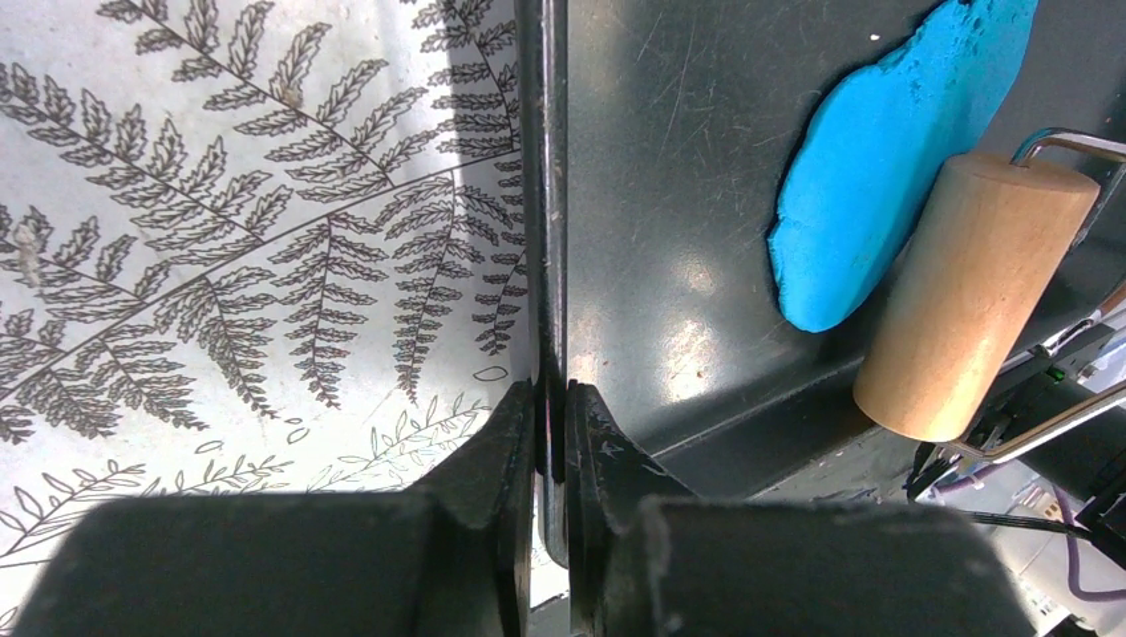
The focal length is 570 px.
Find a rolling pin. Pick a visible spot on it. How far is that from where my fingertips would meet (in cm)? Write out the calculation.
Where the fingertips would meet: pixel (557, 396), depth ≈ 14.9 cm
Rolling pin: pixel (1007, 209), depth ≈ 16.5 cm
Forward = object depth - fingertip depth = 16.5 - 14.9 = 1.6 cm
Right of the fingertips ≈ 13.1 cm
Down from the fingertips ≈ -5.3 cm
Distance = √(forward² + right² + down²) = √(1.6² + 13.1² + (-5.3)²) = 14.2 cm
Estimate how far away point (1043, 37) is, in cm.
18.2
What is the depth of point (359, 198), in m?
0.104
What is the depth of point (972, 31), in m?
0.158
